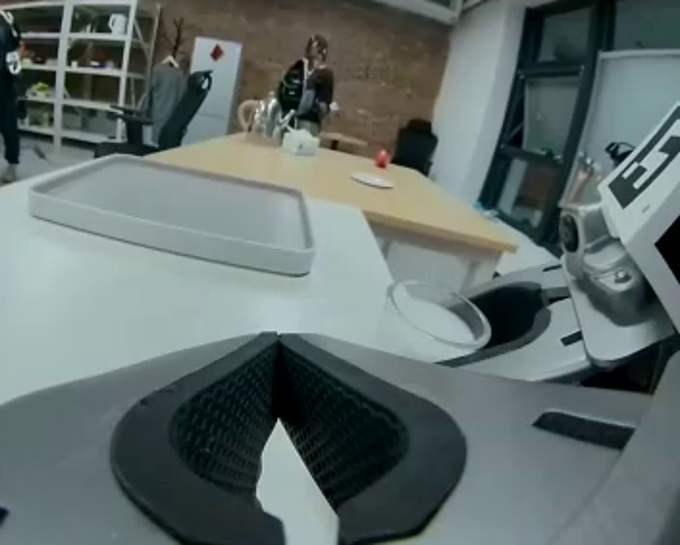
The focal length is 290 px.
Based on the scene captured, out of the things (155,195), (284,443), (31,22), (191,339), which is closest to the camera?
(284,443)

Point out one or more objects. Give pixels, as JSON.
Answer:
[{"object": "grey-white tray", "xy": [170, 220]}]

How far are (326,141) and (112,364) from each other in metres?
3.34

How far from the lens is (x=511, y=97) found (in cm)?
253.1

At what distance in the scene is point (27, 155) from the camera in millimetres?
1860

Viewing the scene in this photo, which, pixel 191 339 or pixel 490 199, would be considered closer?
pixel 191 339

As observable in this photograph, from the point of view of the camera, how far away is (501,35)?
2.19 metres

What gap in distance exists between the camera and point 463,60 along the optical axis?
9.319 ft

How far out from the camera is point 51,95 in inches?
79.31

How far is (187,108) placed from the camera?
155.2 centimetres

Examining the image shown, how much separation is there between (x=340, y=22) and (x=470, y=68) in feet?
5.47

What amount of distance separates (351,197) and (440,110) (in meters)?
3.49

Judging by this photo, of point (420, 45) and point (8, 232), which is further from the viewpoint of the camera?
point (420, 45)

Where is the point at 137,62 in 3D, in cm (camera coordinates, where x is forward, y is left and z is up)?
(241.8, 247.7, 253.0)

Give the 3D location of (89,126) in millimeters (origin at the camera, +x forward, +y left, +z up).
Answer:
(2575, 3240, 1752)

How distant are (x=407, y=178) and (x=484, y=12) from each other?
2.88 m

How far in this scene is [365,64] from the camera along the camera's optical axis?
3064mm

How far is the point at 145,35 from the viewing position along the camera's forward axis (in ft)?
7.48
